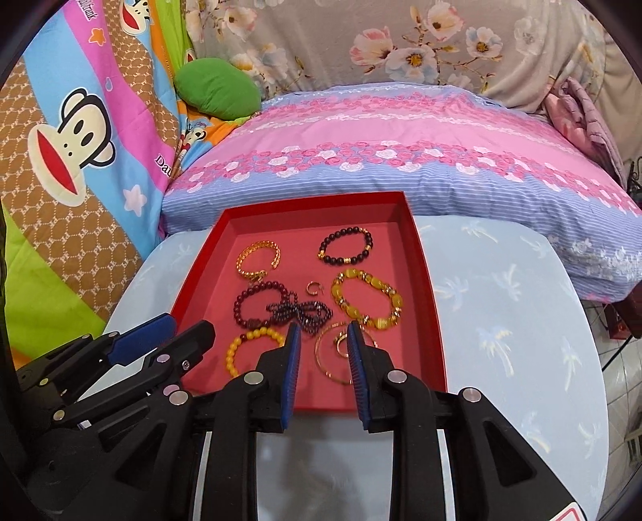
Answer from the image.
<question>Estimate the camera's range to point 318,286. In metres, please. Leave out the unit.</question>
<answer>0.266</answer>
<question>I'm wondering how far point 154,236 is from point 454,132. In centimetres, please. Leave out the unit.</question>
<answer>67.7</answer>
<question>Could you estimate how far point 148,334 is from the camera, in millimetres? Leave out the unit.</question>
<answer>127</answer>
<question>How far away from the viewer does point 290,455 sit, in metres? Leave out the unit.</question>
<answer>0.155</answer>
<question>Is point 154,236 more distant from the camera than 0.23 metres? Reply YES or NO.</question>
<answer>YES.</answer>
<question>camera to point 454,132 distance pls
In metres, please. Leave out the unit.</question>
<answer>0.443</answer>
